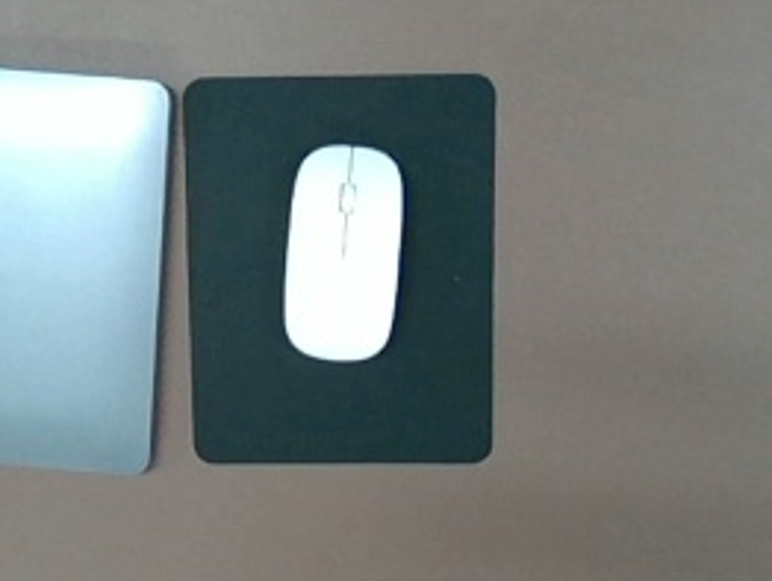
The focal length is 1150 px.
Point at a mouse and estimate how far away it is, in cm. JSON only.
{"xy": [349, 190], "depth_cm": 59.3}
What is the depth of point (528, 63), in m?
0.60
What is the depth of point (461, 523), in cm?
63.6
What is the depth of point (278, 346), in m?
0.62
